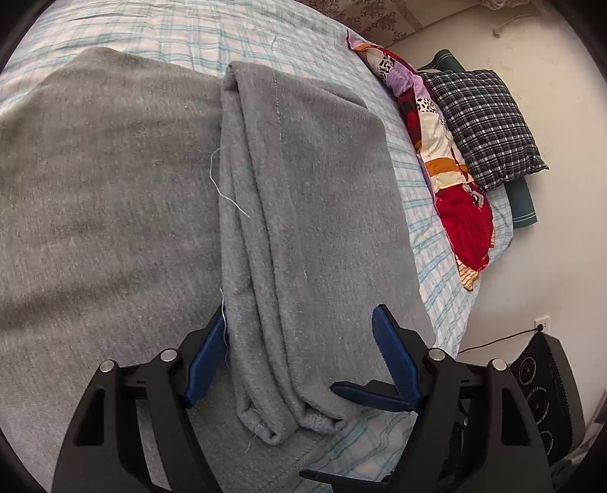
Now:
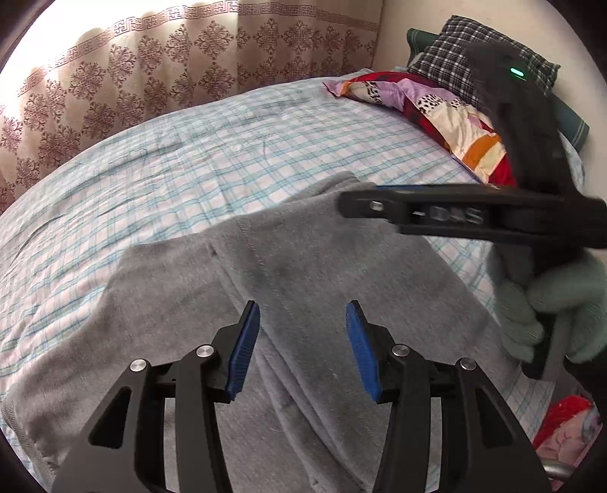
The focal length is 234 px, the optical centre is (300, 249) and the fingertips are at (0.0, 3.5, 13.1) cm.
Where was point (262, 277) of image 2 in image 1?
[277, 132]
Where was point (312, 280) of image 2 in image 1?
[319, 166]
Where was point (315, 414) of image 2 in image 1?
[277, 313]
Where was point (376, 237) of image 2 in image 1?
[374, 167]
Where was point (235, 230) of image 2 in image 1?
[267, 77]
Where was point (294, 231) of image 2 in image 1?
[318, 114]
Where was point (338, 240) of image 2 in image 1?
[349, 148]
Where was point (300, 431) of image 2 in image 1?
[251, 334]
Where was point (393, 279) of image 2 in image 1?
[374, 210]
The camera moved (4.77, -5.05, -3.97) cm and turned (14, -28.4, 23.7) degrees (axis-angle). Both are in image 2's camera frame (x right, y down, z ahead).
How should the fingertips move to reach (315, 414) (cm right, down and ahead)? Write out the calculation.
Match in image 1: (277, 313)
Lens distortion: noticeable, but triangulation still works here
With the camera's turn undone = (277, 313) rotated by (-14, 28.4, -23.7) degrees = (450, 369)
Shift in x = 450 − 315 = 135 px
Pixels from centre = 450 − 300 = 150 px
Depth = (focal length × move right − pixels from centre × move ahead) ÷ shift = (234 × 4.77 − 150 × (-3.97)) ÷ 135 = (1116.18 − (-595.5)) ÷ 135 = 1711.68 ÷ 135 = 12.7 cm
Right of the camera ≈ 1.0 cm
Down from the camera ≈ 11.0 cm
Offset = (right, down, depth) − fingertips = (1.0, 11.0, 12.7) − (0.0, 3.5, 13.1) = (1.0, 7.5, -0.4) cm
Would the fingertips close on that exact spot? no
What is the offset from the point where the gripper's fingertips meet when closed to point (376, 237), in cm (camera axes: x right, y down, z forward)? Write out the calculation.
Match in image 1: (374, 167)
Lens distortion: small
With the camera's turn undone = (374, 167) rotated by (-14, 28.4, -23.7) degrees = (480, 159)
Shift in x = 480 − 376 = 104 px
Pixels from centre = 480 − 300 = 180 px
Depth = (focal length × move right − pixels from centre × move ahead) ÷ shift = (234 × 4.77 − 180 × (-3.97)) ÷ 104 = (1116.18 − (-714.6)) ÷ 104 = 1830.78 ÷ 104 = 17.6 cm
Right of the camera ≈ 6.0 cm
Down from the camera ≈ -0.9 cm
Offset = (right, down, depth) − fingertips = (6.0, -0.9, 17.6) − (0.0, 3.5, 13.1) = (6.0, -4.4, 4.5) cm
Would the fingertips close on that exact spot? no
